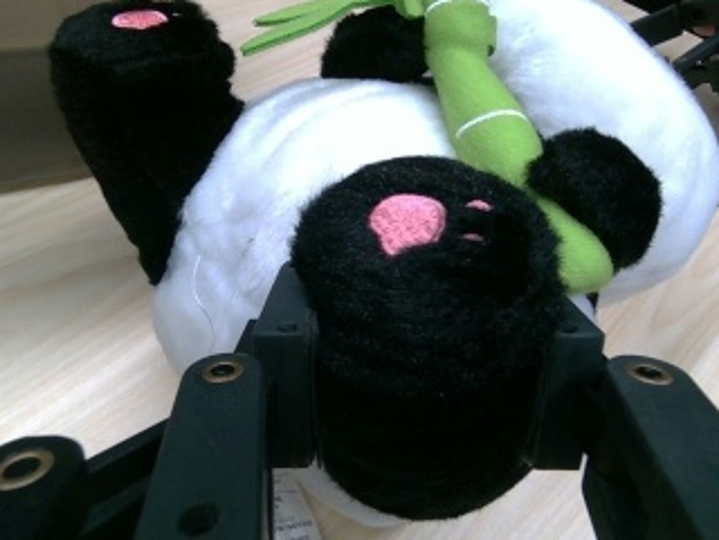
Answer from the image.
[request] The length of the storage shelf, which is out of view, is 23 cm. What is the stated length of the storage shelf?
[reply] The stated length of the storage shelf is 23 cm.
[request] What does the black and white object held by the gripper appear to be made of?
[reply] It appears to be made of soft plush fabric.
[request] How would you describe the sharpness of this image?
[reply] The image is somewhat soft, with limited fine detail.
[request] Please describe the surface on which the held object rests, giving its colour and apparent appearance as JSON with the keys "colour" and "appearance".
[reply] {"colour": "light beige", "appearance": "wood grain"}
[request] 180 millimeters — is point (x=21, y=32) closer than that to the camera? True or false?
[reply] False.
